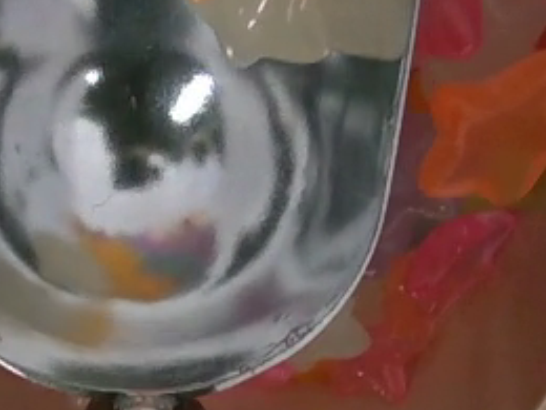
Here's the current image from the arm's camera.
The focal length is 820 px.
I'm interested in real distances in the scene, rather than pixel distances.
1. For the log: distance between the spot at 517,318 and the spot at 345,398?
3.8 cm
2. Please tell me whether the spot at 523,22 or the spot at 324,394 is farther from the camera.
The spot at 324,394
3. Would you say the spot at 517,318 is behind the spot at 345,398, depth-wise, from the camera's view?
No
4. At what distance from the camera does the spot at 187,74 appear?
10.8 cm
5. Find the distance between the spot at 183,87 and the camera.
10.8 cm
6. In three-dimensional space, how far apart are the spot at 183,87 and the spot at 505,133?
4.4 cm
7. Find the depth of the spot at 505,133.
11.6 cm
